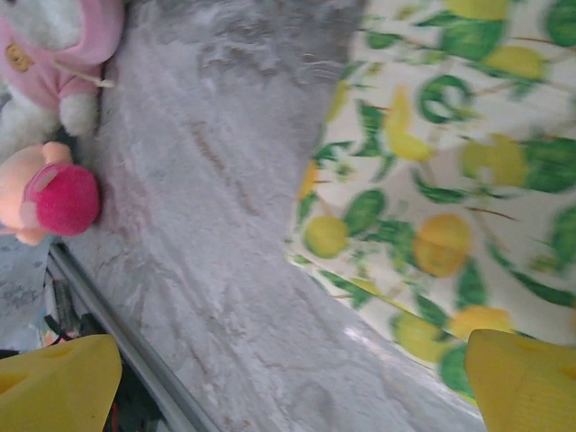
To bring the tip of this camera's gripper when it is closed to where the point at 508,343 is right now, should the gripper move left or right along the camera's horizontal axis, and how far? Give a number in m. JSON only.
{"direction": "right", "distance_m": 0.050}

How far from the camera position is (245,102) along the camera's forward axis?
26.1 centimetres

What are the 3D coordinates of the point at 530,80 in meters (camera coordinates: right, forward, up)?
(0.084, 0.121, 0.047)

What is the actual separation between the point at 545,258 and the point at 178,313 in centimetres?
27.8

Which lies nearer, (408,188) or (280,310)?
(408,188)

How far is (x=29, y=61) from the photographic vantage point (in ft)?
1.329

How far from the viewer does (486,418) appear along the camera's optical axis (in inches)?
3.40

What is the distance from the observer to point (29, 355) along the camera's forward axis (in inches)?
3.08

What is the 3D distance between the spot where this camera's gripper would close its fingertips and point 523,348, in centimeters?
5.4

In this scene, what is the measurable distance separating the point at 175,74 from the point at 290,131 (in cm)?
16.8

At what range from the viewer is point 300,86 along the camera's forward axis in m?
0.225

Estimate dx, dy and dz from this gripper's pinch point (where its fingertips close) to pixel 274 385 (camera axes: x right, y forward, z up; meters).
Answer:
(-0.011, 0.136, -0.075)

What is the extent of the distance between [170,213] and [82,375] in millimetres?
257

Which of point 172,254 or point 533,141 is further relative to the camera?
point 172,254

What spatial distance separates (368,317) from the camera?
0.481 feet

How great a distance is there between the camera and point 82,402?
0.079 metres

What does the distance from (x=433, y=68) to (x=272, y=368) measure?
196mm

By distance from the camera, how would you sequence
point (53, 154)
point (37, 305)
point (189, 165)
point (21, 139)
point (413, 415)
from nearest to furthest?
point (413, 415) < point (189, 165) < point (53, 154) < point (21, 139) < point (37, 305)

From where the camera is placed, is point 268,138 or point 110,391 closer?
point 110,391

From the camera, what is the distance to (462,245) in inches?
4.92

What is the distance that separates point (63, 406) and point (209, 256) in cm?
21.0

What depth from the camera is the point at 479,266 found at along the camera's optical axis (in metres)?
0.120

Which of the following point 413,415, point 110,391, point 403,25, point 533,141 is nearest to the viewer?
point 110,391

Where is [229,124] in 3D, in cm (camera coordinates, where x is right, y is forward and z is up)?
(-4.7, 27.2, 7.1)

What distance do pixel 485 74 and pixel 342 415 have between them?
18.0 cm

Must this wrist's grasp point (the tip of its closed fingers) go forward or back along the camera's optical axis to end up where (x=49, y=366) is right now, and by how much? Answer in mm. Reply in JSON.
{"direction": "back", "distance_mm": 20}

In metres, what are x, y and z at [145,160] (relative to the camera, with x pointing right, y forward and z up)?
(-0.150, 0.365, 0.058)
